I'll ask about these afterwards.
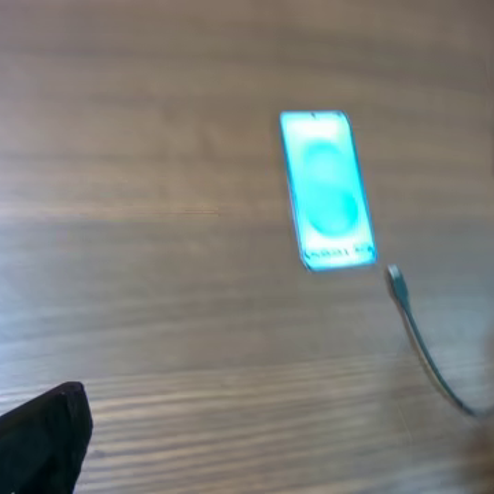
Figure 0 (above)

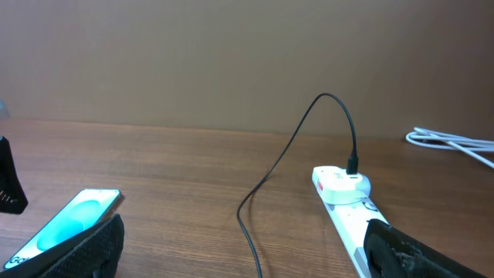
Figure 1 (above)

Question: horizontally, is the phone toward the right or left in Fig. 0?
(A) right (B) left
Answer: (A)

